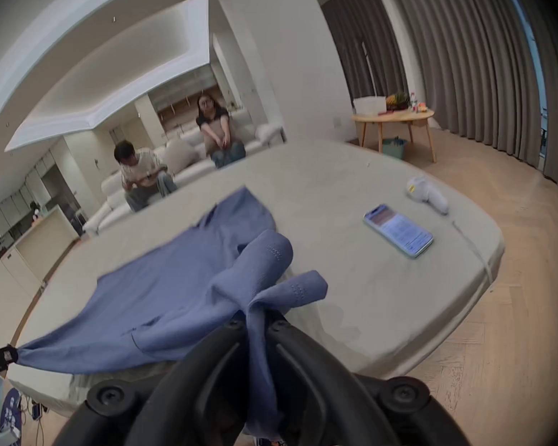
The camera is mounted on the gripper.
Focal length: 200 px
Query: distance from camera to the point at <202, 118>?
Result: 2.043 m
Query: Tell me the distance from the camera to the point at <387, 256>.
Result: 0.335 m
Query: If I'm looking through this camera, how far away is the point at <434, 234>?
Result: 0.330 m
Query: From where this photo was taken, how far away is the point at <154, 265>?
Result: 0.487 m
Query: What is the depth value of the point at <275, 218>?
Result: 0.532 m
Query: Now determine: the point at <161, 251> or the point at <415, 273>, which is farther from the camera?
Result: The point at <161, 251>
